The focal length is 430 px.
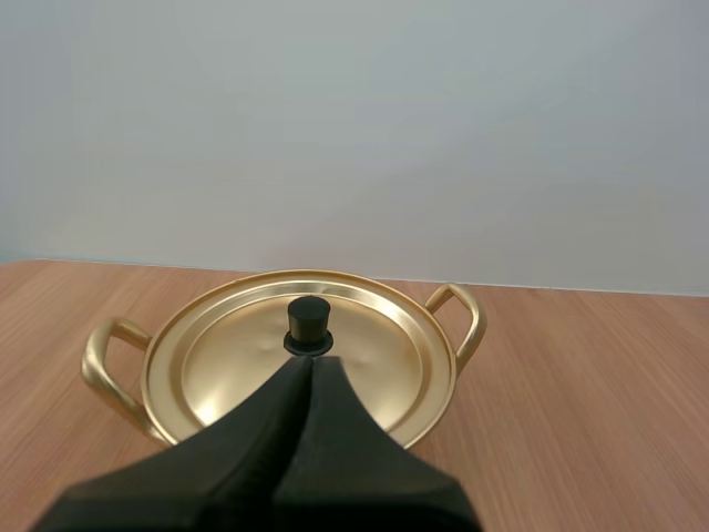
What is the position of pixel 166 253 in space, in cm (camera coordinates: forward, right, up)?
(44.1, -20.1, 1.2)

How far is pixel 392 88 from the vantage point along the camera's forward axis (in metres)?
0.361

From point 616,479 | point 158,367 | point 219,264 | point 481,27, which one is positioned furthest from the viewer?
point 219,264

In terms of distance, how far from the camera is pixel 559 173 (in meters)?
0.397

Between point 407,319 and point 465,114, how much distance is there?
0.199 metres

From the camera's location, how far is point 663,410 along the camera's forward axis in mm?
314

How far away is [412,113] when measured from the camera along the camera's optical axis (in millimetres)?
371

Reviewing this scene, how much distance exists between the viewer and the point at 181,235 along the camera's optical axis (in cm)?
43.1

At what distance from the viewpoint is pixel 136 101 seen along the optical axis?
1.206 ft

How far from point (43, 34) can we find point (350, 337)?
34.7 centimetres

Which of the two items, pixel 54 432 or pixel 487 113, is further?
pixel 487 113

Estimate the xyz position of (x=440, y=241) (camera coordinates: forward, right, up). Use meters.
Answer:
(0.432, 0.078, 0.024)

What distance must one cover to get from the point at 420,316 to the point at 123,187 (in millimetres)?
313

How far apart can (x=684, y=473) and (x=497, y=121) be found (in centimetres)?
28.9

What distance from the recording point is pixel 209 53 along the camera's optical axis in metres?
0.348

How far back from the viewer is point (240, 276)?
0.438 metres

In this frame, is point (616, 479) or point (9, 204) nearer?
point (616, 479)

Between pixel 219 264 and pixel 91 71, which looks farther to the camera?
pixel 219 264

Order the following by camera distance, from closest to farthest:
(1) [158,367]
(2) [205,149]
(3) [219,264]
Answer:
1. (1) [158,367]
2. (2) [205,149]
3. (3) [219,264]

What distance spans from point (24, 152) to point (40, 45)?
0.327ft

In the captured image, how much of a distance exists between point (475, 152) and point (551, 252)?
13.6cm

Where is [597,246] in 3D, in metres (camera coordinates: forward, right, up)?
(0.434, 0.238, 0.019)

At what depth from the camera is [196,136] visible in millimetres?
383
